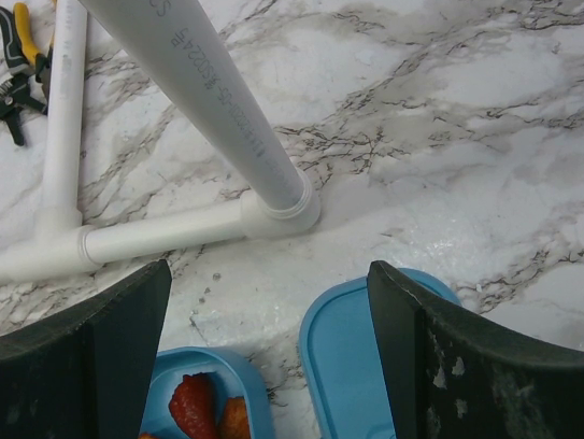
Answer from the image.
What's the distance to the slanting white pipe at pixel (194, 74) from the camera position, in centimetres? 12.3 cm.
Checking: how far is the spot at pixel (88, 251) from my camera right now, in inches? 11.5 in.
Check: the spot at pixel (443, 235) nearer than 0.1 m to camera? No.
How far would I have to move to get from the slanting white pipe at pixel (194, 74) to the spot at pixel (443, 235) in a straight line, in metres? 0.197 m.
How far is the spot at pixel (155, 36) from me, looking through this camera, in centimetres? 10.5 cm.
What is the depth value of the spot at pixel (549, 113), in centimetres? 27.0 cm.
